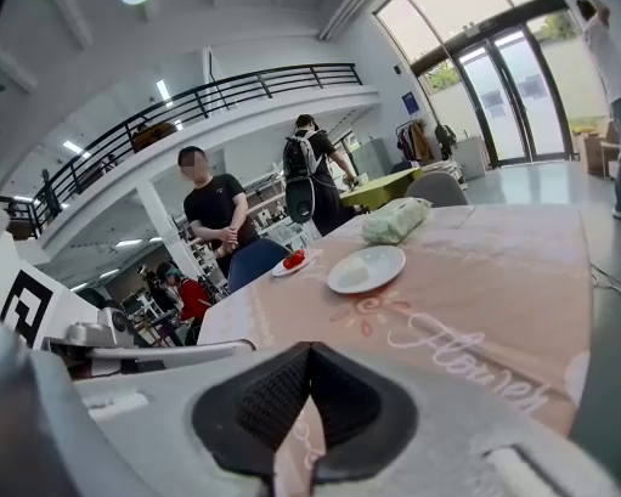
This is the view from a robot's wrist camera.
Q1. Does the black railing @ (226,88) lie farther from the camera than the point at (467,247)?
A1. Yep

Q2. dist the point at (379,157) to the black railing @ (226,88)? (in feet)
A2. 12.1

Q3. Estimate how far from the lens the point at (164,274) is. (in feet)
A3. 5.0

Q4. Depth to the point at (417,117), please. (in feet)
A4. 10.1

Q5. Farther one, the point at (379,157) or the point at (430,103)?
A5. point at (379,157)

Q6. how far away is the point at (231,250) from the camera in this shot
(in feet)
A6. 3.8

Q7. How far into the scene is the point at (351,250), counting from the camera? (in feet)
A7. 1.5

Q8. Measure the straight-line distance from the point at (351,250) to the point at (417,117). (in feet)
A8. 14.4

